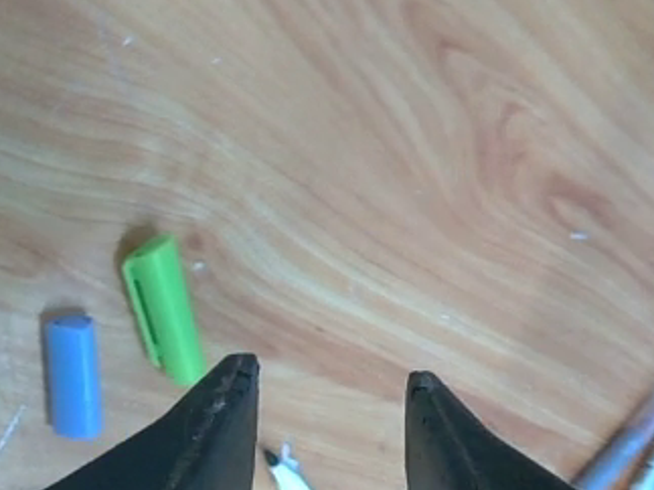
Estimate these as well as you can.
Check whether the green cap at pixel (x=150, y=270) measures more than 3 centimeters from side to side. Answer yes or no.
No.
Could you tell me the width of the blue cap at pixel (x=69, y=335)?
1.3 centimeters.
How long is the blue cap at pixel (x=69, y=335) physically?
3.2 centimeters.
